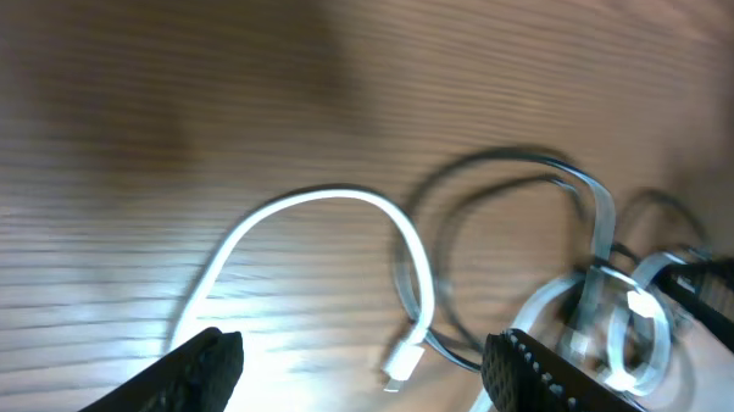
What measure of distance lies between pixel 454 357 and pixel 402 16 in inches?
6.64

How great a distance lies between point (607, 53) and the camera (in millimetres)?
224

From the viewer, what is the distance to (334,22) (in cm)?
15.5

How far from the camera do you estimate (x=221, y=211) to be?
0.482 feet

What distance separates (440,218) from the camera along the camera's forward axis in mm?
191

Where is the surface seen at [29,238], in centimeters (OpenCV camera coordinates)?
(-10.7, 1.0, 12.3)

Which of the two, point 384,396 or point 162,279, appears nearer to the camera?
point 162,279

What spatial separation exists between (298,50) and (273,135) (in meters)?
0.03

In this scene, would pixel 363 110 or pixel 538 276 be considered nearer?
pixel 363 110

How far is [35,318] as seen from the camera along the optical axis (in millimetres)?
127

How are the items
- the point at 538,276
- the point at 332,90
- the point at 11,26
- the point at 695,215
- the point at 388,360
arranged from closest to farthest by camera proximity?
1. the point at 11,26
2. the point at 332,90
3. the point at 388,360
4. the point at 538,276
5. the point at 695,215

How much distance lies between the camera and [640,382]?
0.945 feet

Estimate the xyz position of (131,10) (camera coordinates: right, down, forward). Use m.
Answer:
(-0.075, -0.063, 0.126)

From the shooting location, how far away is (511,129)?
202 mm

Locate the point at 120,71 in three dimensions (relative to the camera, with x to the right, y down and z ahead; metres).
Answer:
(-0.080, -0.043, 0.127)

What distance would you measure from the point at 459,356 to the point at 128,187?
17.5 cm

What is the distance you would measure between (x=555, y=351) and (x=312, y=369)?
0.16 meters

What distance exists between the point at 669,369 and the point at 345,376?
11.25 inches

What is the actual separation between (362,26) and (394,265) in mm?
104

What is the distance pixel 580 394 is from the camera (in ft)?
0.21

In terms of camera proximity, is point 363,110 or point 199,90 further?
point 363,110

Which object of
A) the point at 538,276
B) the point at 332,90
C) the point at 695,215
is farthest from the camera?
the point at 695,215

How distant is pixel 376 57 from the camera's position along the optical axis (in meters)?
0.16
